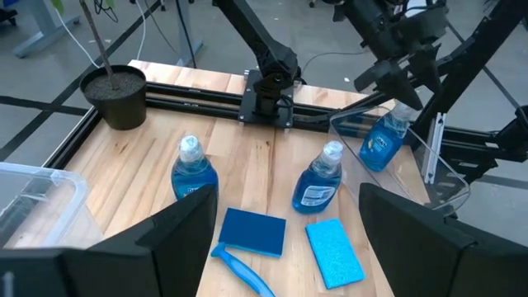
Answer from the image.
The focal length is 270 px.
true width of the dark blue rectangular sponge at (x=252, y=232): 0.062 metres
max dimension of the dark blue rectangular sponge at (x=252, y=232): 0.103 metres
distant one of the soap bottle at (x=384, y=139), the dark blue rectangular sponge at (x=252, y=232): The soap bottle
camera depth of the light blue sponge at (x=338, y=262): 0.422 metres
